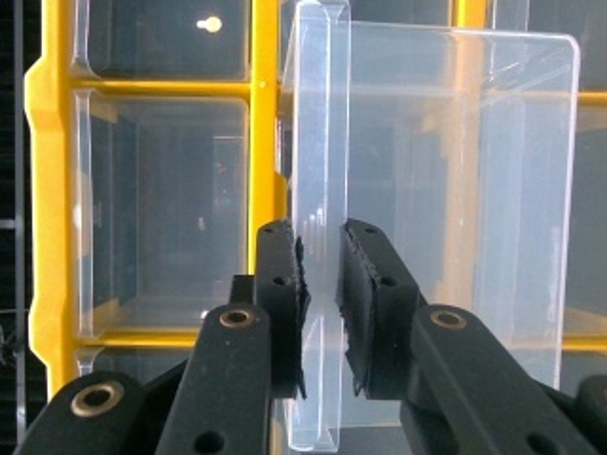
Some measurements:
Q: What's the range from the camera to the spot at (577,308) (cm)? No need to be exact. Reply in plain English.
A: Looking through the camera, the spot at (577,308) is about 21 cm away.
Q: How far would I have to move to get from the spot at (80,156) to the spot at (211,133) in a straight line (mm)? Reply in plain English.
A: Going straight from the spot at (80,156) to the spot at (211,133) covers 61 mm.
